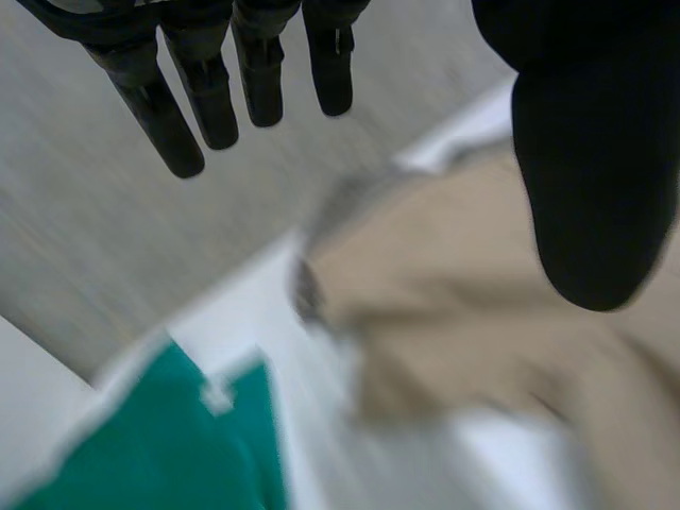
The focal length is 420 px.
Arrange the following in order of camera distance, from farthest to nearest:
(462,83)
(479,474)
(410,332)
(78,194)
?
(462,83), (78,194), (410,332), (479,474)

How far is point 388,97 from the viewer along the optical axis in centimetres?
62.6

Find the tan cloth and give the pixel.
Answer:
[457, 276]

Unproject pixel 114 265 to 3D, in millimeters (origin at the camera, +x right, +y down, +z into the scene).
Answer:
(-281, 8, 514)

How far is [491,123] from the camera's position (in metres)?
0.62

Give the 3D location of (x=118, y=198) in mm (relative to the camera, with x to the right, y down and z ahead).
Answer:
(-265, -72, 493)

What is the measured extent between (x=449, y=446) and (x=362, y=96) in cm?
49.9

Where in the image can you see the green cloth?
(137, 445)

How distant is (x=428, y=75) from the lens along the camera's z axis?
64.3 centimetres

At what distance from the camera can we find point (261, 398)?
378 mm

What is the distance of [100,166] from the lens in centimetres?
47.4

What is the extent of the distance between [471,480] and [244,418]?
0.657ft

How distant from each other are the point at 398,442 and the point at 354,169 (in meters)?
0.43

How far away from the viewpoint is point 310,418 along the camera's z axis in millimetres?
336

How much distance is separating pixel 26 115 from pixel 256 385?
366 mm

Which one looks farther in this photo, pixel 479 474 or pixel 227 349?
pixel 227 349

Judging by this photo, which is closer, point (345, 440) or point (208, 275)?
point (345, 440)

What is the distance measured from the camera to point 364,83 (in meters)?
0.60

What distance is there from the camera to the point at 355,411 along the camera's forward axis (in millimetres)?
320
